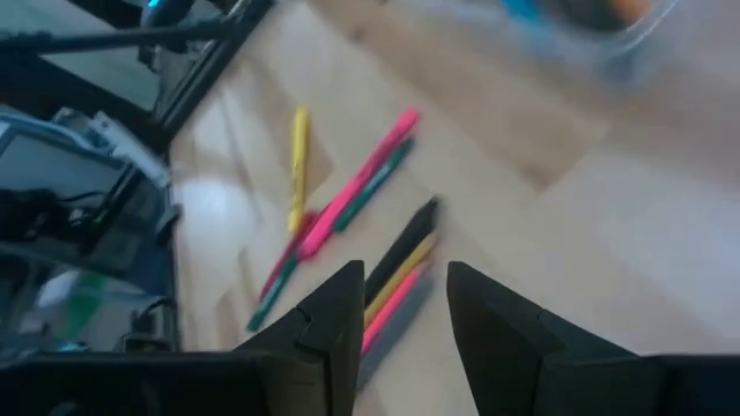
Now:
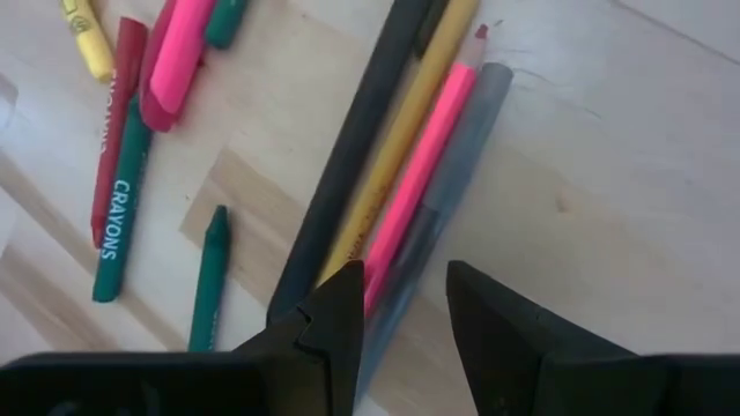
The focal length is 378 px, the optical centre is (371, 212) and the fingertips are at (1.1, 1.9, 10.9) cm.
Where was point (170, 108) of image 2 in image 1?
[310, 249]
